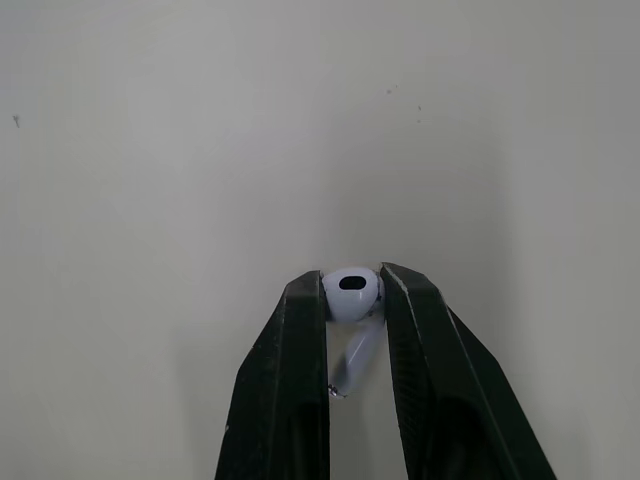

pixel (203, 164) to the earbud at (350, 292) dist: 5.2 cm
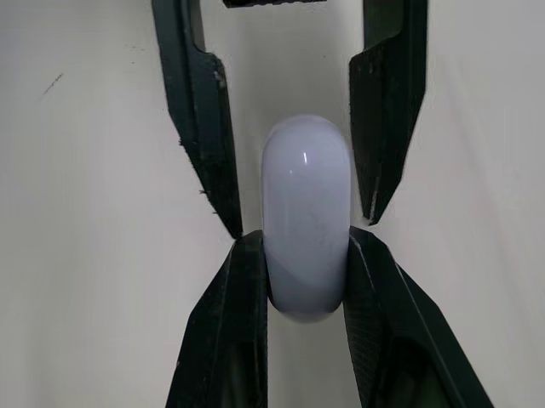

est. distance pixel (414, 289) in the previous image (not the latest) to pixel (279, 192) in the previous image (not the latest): 4.6 cm
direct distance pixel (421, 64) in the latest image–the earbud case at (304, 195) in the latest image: 4.3 cm
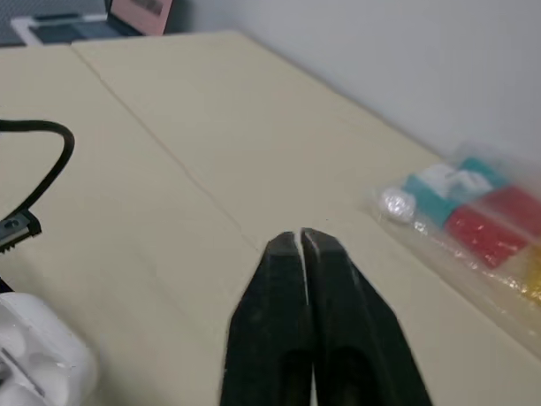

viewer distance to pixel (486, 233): 41.5 cm
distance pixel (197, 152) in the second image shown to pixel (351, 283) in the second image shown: 5.0 cm
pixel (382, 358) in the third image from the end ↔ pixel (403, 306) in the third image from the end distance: 2.6 cm
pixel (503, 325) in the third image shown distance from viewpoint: 33.8 cm
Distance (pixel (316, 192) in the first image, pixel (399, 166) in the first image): 2.4 cm
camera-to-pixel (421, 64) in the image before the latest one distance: 7.9 cm
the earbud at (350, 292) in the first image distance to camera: 9.0 cm
